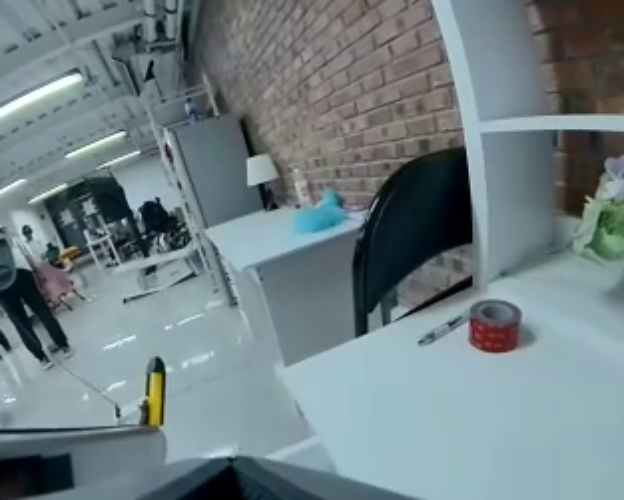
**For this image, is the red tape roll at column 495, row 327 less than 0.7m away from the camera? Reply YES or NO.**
YES

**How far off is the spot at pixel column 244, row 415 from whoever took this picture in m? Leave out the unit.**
1.23

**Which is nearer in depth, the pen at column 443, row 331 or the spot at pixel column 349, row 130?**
pen at column 443, row 331

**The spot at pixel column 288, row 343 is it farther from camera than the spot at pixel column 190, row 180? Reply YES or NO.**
NO

